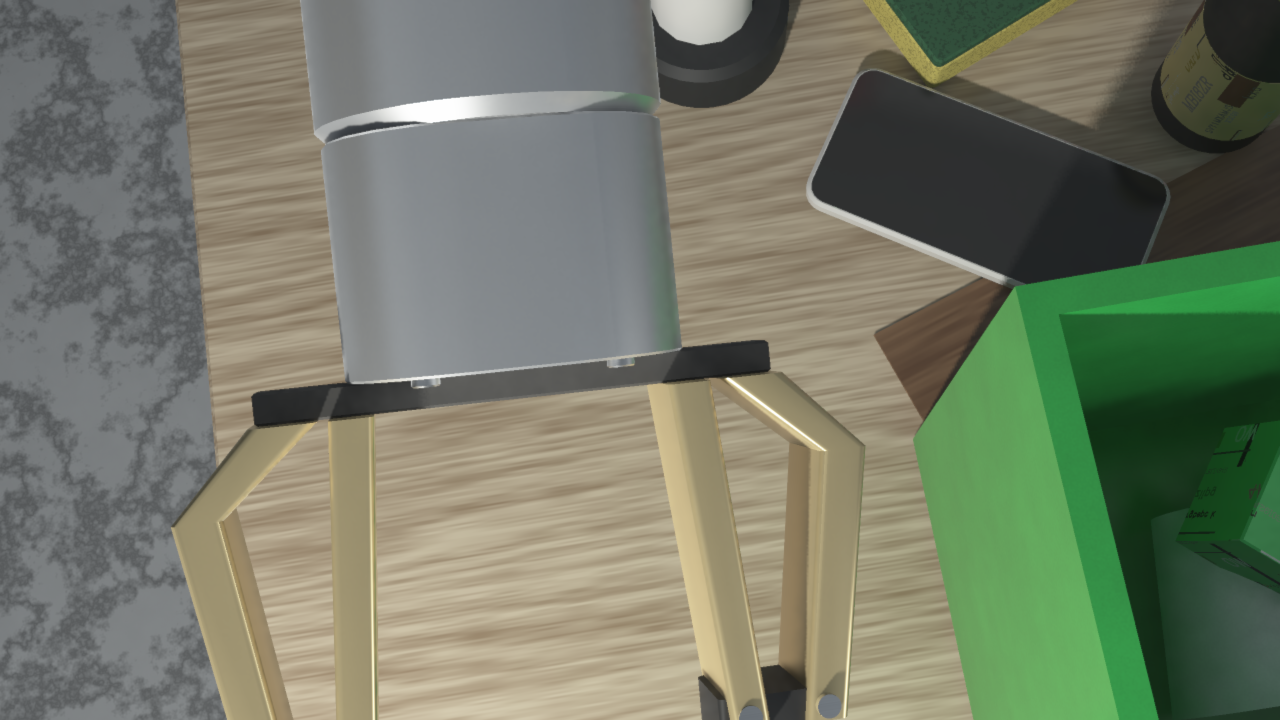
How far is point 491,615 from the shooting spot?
2.053 feet

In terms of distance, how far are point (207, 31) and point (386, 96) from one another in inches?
19.36

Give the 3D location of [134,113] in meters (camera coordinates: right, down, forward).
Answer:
(-0.519, -0.253, 1.530)

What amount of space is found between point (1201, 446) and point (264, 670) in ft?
1.550

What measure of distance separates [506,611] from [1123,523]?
260 mm

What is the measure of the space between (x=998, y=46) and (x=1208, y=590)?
10.29 inches

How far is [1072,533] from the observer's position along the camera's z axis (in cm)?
40.5

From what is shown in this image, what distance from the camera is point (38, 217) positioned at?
1506 mm

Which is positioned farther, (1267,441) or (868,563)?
(868,563)

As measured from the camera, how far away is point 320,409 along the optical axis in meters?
0.267

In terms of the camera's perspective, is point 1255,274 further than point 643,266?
Yes

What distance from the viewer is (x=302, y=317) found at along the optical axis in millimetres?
662

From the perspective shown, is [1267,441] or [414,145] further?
[1267,441]

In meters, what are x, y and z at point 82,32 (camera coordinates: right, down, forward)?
(-0.582, -0.342, 1.556)

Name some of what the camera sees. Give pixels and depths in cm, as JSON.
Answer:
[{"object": "cup", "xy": [1214, 631], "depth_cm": 55.1}]

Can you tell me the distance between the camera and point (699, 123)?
0.676 meters

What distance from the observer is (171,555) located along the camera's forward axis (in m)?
1.414

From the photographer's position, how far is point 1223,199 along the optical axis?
2.146ft
